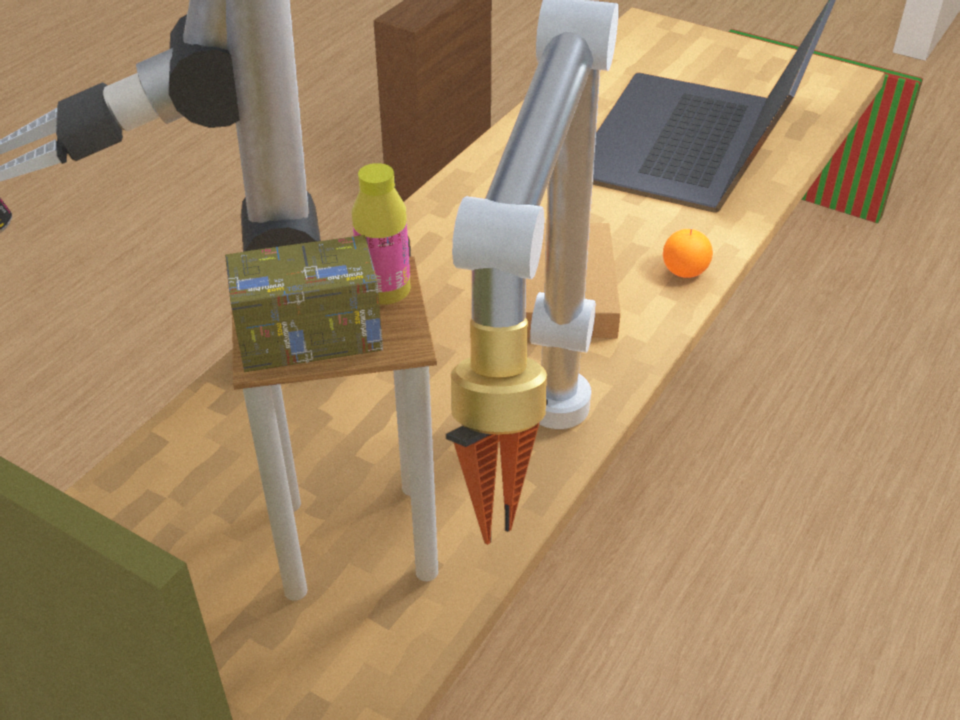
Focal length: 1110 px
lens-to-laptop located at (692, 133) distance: 1.8 metres.
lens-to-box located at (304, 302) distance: 0.9 metres.
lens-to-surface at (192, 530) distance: 1.2 metres.
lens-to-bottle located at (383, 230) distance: 1.0 metres.
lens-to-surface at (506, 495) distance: 1.0 metres.
